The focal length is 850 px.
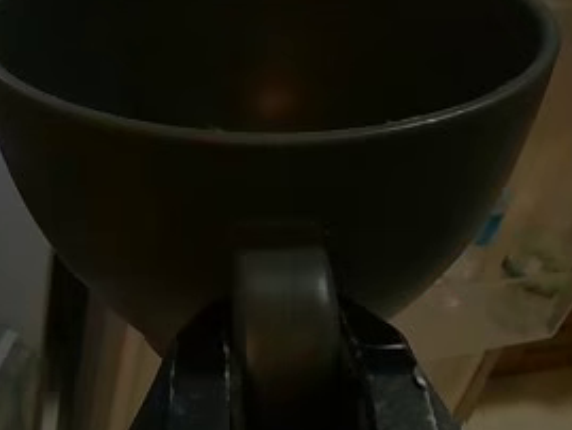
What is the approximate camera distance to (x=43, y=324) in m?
0.724

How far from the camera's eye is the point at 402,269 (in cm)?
11.8

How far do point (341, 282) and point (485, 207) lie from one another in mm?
42

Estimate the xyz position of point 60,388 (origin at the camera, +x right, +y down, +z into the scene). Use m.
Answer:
(-0.216, 0.166, 0.796)

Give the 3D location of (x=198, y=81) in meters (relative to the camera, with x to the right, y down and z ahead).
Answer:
(-0.018, -0.027, 0.175)

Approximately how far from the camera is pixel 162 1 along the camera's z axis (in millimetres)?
165

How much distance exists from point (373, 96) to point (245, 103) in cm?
2.7

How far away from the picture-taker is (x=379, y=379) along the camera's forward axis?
3.30 inches

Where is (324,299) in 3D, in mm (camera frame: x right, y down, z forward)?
(4, 9, 94)

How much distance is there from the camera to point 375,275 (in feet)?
0.378

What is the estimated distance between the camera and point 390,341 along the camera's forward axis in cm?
9.2

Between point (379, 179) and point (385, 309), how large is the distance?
0.032m

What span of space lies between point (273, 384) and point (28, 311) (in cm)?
66.7

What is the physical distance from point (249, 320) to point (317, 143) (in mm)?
21

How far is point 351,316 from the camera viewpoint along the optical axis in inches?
3.78

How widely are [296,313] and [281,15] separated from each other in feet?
0.310

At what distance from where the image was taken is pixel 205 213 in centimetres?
10.2

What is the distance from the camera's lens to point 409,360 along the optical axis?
3.49 inches
